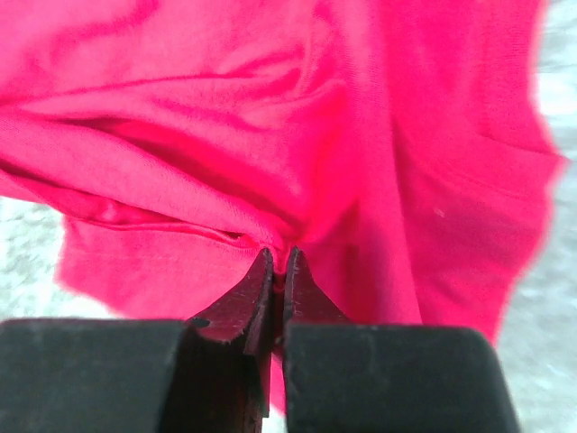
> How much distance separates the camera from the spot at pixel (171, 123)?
157 mm
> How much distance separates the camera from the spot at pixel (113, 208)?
166 mm
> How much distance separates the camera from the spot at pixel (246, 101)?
157 mm
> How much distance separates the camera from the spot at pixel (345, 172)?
159 mm
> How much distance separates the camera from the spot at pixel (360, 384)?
30 mm
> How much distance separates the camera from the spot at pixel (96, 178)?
159 mm
